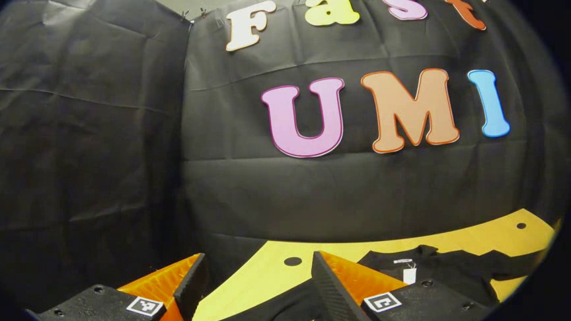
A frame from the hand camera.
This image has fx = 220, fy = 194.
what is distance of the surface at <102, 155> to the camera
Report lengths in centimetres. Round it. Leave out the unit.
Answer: 44
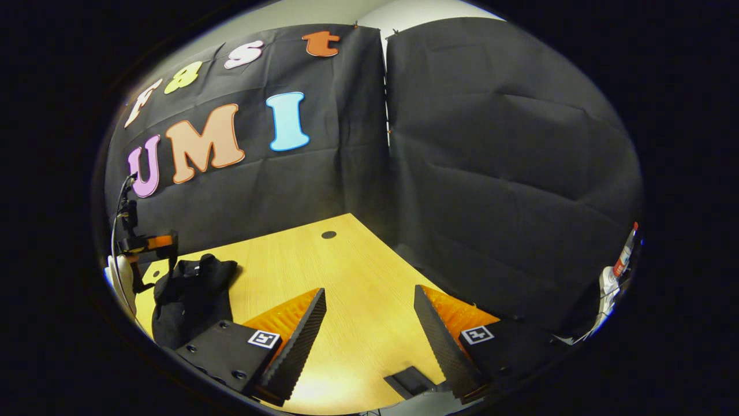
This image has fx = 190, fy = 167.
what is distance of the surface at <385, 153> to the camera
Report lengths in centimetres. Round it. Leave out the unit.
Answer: 90
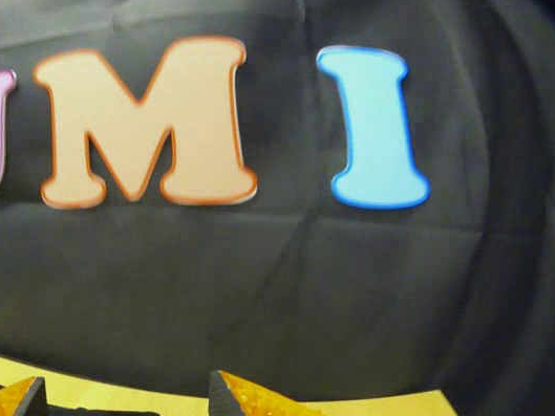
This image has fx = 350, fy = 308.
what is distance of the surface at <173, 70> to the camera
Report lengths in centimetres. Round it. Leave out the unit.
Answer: 51
